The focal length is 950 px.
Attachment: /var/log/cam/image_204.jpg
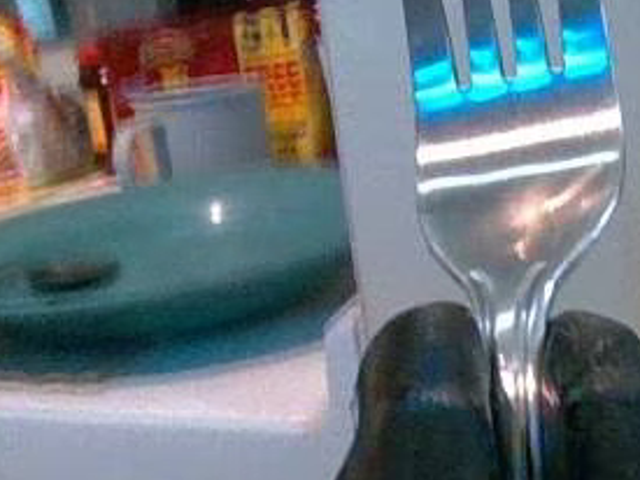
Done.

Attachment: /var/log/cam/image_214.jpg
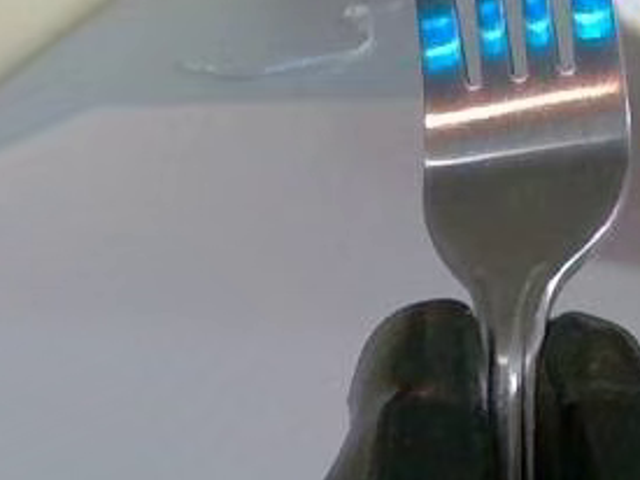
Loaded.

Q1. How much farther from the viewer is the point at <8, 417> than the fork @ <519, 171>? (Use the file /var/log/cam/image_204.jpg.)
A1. By about 22.0 cm.

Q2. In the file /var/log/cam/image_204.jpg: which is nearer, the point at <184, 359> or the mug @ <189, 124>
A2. The point at <184, 359> is closest.

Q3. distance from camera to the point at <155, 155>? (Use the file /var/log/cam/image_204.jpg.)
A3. About 56.8 cm.

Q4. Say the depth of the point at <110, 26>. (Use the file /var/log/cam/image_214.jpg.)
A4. The point at <110, 26> sits about 61.7 cm away.

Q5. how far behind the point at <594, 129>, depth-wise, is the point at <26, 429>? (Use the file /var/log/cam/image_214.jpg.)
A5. 17.3 cm, approximately.

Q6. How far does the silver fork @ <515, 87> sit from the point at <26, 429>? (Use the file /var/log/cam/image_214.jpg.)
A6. About 21.1 cm, straight-line.

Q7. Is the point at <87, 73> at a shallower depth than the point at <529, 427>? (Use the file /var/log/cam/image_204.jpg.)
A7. no

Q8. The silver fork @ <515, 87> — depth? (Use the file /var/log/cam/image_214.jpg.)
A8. It's about 11.1 cm away.

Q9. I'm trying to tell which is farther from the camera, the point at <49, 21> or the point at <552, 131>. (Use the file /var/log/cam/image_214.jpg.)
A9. The point at <49, 21> is deeper.

